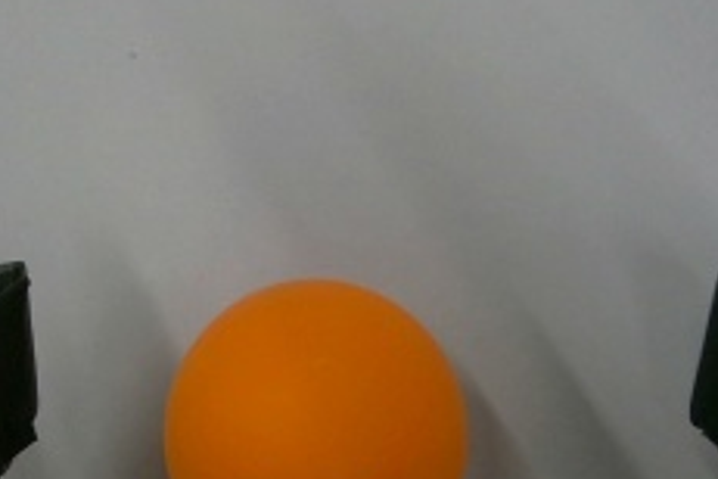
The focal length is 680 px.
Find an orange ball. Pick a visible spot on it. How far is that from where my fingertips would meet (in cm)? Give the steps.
Where the fingertips would meet: pixel (347, 272), depth ≈ 11.2 cm
Orange ball: pixel (315, 402), depth ≈ 7.6 cm
Forward = object depth − fingertip depth = 7.6 − 11.2 = -3.6 cm
Right of the fingertips ≈ -0.6 cm
Down from the fingertips ≈ 1.3 cm
Total distance = √(forward² + right² + down²) = √((-3.6)² + (-0.6)² + 1.3²) = 3.9 cm
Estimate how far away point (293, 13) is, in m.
0.147
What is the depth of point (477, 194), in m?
0.128
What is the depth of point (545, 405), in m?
0.112
